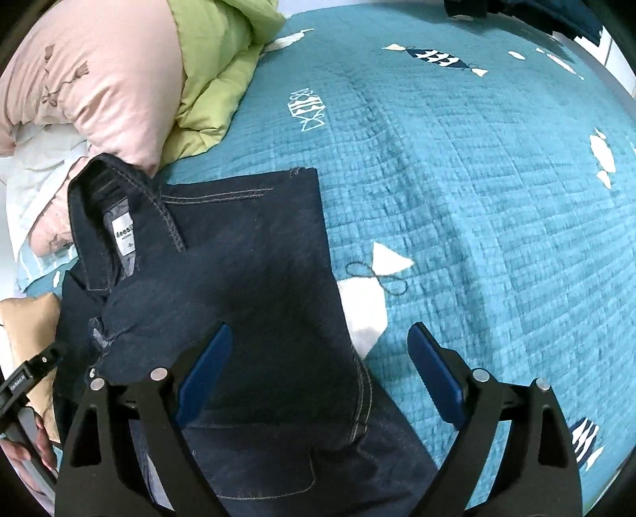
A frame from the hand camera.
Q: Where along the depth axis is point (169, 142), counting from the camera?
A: 25.2 centimetres
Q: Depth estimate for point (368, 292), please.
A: 17.0 centimetres
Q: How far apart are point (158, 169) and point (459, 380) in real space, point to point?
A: 37.0 centimetres
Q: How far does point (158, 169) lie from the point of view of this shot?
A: 26.6 centimetres
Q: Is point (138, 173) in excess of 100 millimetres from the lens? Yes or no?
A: yes
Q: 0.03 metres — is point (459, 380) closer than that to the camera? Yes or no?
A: no
